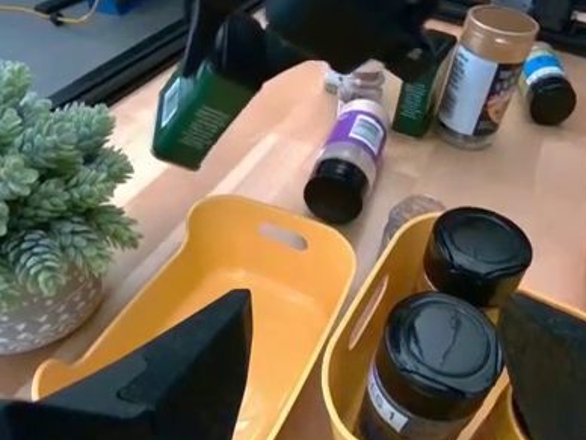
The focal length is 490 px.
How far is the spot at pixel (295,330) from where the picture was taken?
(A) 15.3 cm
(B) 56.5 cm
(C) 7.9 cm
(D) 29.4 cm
(D)
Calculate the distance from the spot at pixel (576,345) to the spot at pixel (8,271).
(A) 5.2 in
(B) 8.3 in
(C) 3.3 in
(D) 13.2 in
(B)
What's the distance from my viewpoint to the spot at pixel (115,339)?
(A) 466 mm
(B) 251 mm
(B)
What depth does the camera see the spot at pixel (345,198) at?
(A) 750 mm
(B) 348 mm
(B)
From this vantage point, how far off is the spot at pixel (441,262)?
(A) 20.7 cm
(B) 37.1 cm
(A)
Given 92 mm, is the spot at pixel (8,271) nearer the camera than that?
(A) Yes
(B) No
(B)
